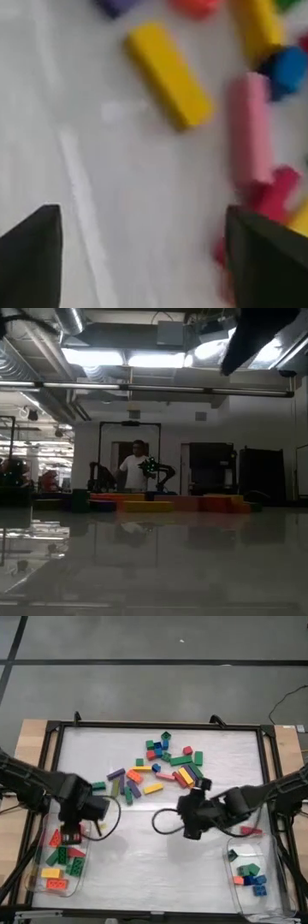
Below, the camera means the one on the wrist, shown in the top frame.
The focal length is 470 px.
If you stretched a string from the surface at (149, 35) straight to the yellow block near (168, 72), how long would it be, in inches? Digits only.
1.1
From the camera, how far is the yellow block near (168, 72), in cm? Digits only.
31.4
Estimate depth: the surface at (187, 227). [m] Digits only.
0.312
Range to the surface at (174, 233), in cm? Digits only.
30.7
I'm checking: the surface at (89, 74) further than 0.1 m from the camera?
yes
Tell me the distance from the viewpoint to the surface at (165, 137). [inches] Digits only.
12.6
